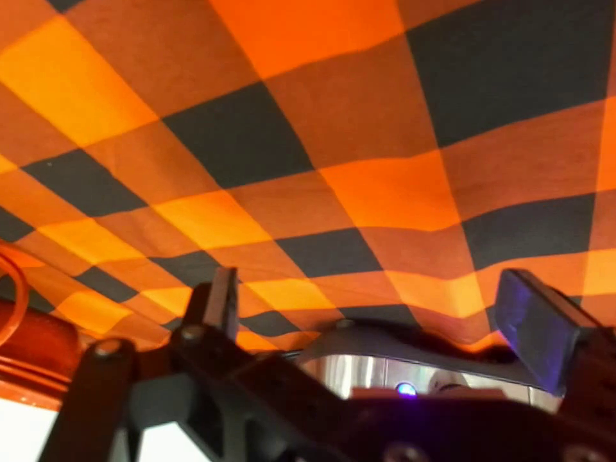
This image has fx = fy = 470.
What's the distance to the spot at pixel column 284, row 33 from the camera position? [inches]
about 5 inches

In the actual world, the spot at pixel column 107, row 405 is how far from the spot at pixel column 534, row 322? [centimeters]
about 12 centimeters

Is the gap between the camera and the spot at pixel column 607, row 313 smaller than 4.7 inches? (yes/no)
no

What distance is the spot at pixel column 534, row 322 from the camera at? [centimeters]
about 14 centimeters

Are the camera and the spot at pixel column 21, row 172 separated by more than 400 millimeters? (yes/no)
no

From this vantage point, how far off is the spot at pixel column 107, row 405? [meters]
about 0.09 meters

